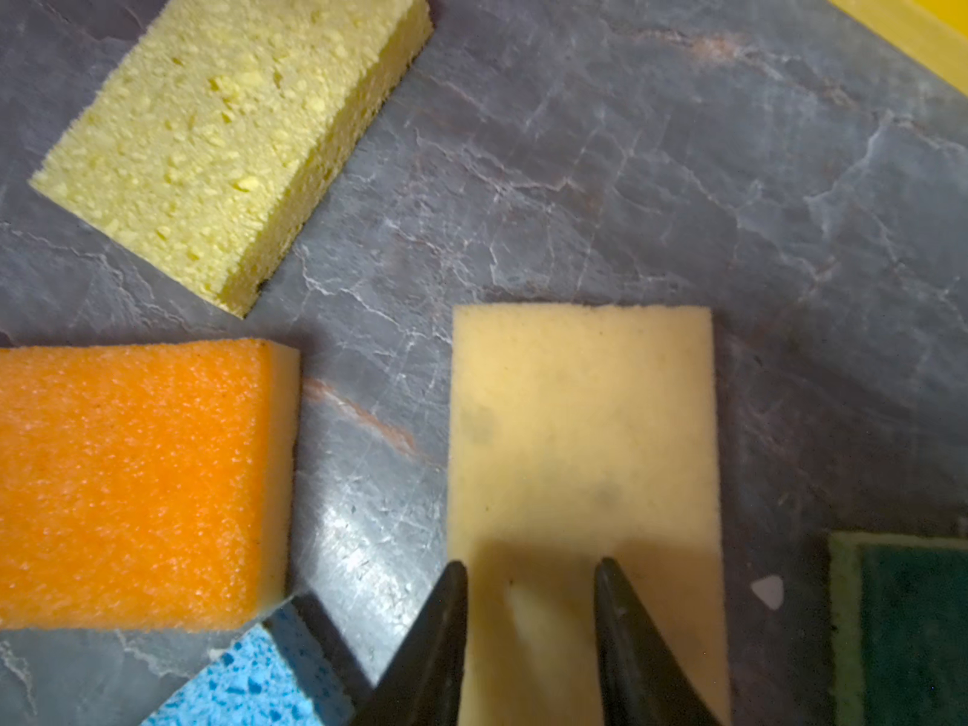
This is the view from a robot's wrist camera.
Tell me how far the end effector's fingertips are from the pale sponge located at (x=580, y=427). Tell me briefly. 0.037 metres, roughly.
